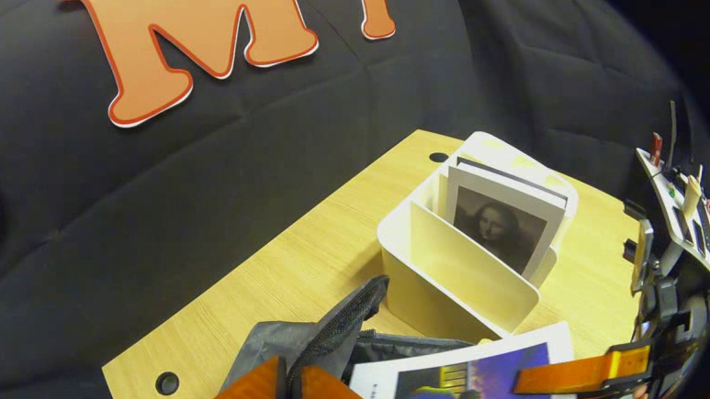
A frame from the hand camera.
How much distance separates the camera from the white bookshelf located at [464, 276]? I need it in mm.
about 409mm

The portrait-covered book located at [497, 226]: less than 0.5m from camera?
yep

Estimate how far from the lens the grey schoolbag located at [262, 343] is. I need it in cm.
about 39.5cm

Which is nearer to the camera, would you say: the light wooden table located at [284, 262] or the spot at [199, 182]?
the spot at [199, 182]

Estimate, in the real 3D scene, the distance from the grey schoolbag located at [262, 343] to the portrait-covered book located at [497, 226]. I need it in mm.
about 406mm

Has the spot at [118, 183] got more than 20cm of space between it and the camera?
yep

